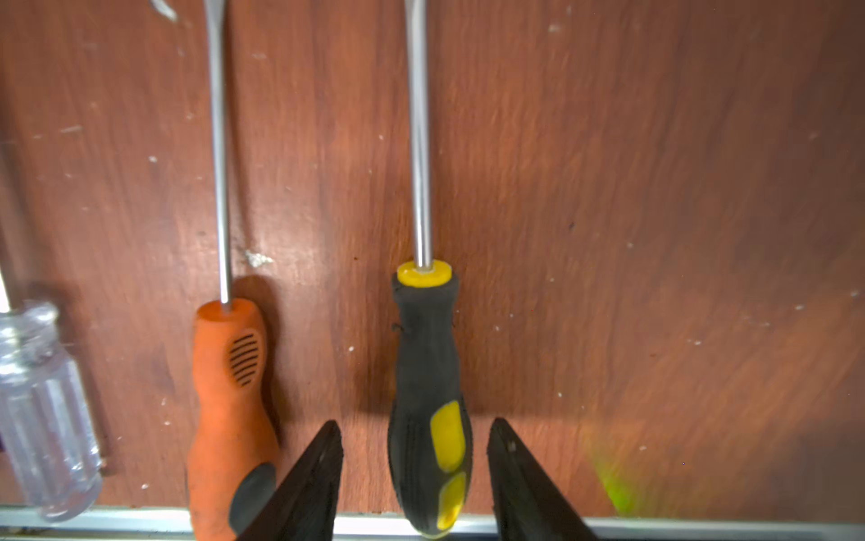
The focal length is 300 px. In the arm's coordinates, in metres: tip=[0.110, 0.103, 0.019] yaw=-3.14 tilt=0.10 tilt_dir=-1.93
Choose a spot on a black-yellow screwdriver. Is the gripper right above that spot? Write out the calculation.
Black-yellow screwdriver: pixel (428, 429)
Where the gripper would land: (413, 438)
Gap right in the picture ≈ 0.003 m
Gap up in the picture ≈ 0.012 m
Picture right, in the arm's axes = (cos(yaw), sin(yaw)) = (cos(-3.14), sin(-3.14)) = (-1.000, -0.002)
Picture up, in the arm's axes = (-sin(yaw), cos(yaw)) = (0.002, -1.000)
Move = gap right * picture right + gap up * picture up = 0.003 * (-1.000, -0.002) + 0.012 * (0.002, -1.000) = (-0.003, -0.012) m
Target = tip + move = (0.110, 0.103) + (-0.003, -0.012) = (0.107, 0.091) m
Distance to move = sqrt((-0.003)^2 + (-0.012)^2) = 0.012 m
Lined up (within 0.02 m)? 0.012 < 0.02, so yes
